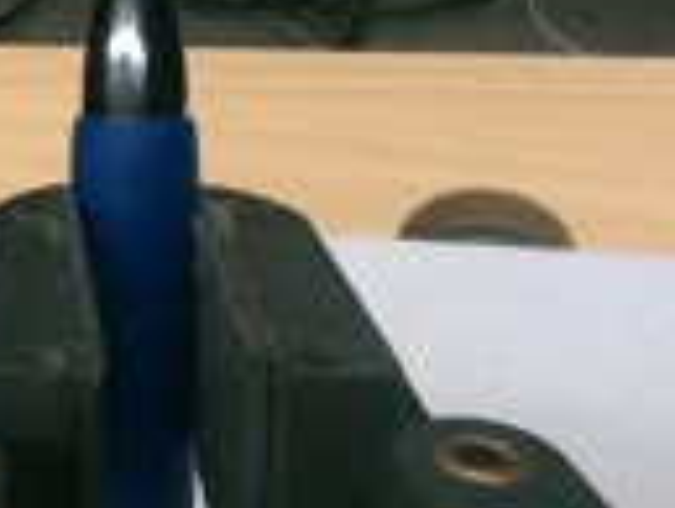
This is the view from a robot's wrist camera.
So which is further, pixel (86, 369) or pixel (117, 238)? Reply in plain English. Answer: Pixel (117, 238) sits farther back.
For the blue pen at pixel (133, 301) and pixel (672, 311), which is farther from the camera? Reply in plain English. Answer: Pixel (672, 311), it's more distant.
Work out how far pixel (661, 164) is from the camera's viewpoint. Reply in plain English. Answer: That's 37.3 centimeters.
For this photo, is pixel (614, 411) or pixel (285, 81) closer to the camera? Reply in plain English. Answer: Pixel (614, 411) is closer to the camera.
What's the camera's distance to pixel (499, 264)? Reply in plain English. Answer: Maybe 32.5 centimeters.
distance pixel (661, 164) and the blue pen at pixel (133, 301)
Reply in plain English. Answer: That's roughly 29.9 centimeters.
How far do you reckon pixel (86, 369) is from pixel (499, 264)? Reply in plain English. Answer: Looks like 25.7 centimeters.
